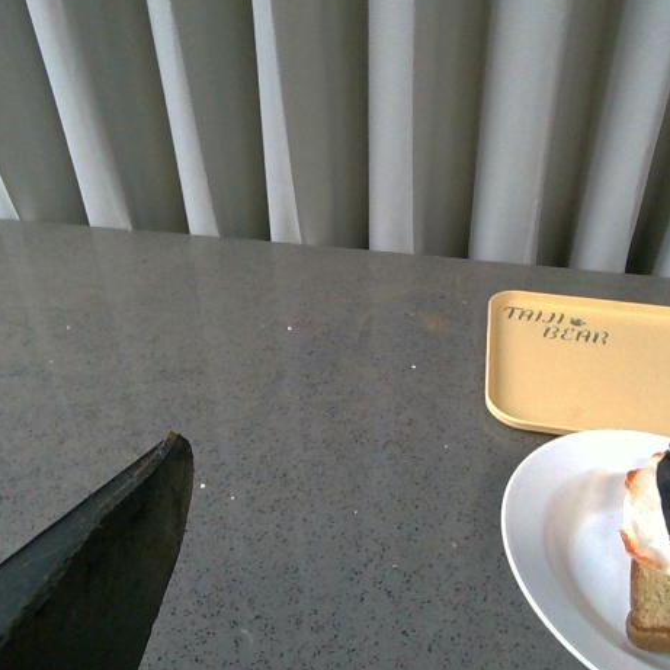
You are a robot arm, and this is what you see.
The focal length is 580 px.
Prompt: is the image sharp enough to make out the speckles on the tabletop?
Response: yes, speckles are clear

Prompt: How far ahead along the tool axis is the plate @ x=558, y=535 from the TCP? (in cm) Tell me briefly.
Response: 17.8 centimeters more.

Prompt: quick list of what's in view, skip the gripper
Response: curtain, speckled grey tabletop, yellow tray, white plate, bread, white item with orange-brown edges

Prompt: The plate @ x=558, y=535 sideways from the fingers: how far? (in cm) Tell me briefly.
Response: 11.3 centimeters to the right, more or less.

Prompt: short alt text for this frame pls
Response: Food on a plate beside a tray

